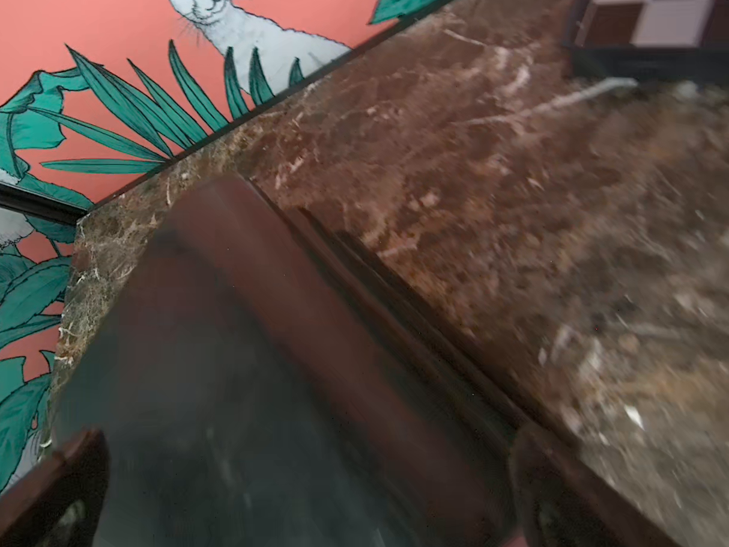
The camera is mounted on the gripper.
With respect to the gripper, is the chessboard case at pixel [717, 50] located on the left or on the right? right
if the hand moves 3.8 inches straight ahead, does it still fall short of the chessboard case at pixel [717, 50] Yes.
